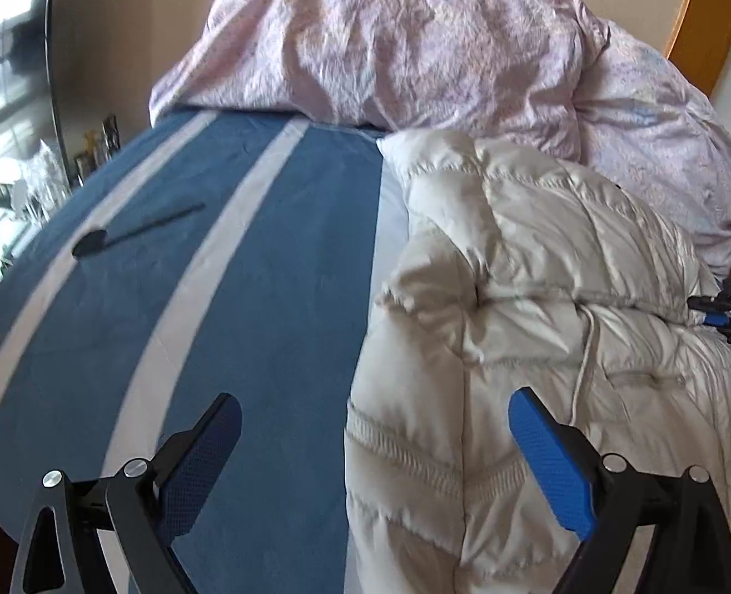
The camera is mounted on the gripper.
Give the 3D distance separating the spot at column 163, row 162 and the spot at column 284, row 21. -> 23.6 cm.
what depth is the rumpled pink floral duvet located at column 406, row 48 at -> 34.7 cm.
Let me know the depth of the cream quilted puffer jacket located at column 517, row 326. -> 18.8 cm.
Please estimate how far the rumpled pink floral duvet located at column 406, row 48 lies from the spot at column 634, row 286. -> 37.1 cm.
